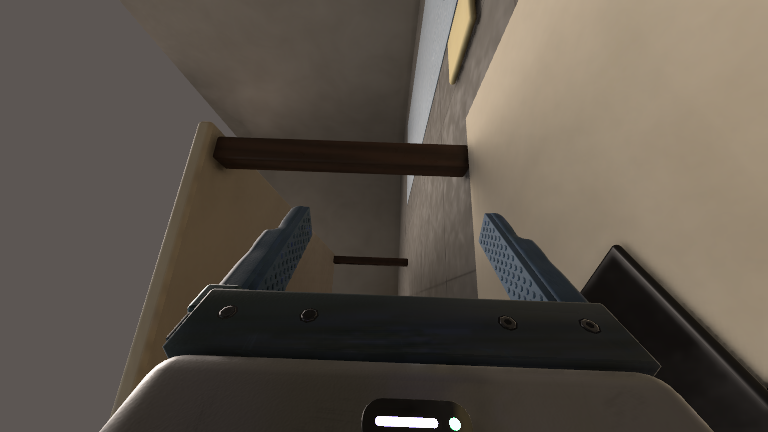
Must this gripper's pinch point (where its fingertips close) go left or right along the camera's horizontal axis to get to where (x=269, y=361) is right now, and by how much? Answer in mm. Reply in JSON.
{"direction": "left", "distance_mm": 32}

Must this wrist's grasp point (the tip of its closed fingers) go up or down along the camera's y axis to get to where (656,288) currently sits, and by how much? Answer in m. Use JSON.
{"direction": "down", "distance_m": 0.047}

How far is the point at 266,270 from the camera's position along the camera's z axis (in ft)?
0.344

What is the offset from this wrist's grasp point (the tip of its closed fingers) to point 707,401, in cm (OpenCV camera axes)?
(18.5, 10.5, -0.3)

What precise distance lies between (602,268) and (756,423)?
11.8 cm

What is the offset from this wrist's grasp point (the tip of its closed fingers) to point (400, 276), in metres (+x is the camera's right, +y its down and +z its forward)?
(0.199, 0.751, 3.219)

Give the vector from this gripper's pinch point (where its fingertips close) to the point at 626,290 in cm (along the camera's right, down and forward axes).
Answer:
(18.7, 5.5, 5.3)

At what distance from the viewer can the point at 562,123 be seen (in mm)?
317

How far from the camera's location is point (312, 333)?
64 mm

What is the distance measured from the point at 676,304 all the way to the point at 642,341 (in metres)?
0.040

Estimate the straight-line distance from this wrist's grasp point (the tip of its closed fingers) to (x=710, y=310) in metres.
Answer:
0.202

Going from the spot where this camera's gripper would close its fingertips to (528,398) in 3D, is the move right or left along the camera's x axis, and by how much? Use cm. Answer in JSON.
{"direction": "right", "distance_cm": 2.0}

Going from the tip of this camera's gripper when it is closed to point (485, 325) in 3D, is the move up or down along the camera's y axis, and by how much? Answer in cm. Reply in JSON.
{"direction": "down", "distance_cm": 2.2}

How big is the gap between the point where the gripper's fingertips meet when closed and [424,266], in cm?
128.8

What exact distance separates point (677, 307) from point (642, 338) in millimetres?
37

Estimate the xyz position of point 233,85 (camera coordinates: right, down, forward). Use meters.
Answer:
(-1.727, -1.497, 3.106)

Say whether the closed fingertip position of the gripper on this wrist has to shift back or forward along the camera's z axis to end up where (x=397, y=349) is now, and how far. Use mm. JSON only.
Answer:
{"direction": "back", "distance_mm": 103}

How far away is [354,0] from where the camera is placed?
7.182ft

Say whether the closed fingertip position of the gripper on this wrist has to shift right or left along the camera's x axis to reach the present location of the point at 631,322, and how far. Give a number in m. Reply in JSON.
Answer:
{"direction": "right", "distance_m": 0.186}

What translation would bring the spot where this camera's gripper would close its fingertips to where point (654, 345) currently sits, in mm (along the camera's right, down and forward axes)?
(185, 87, 29)
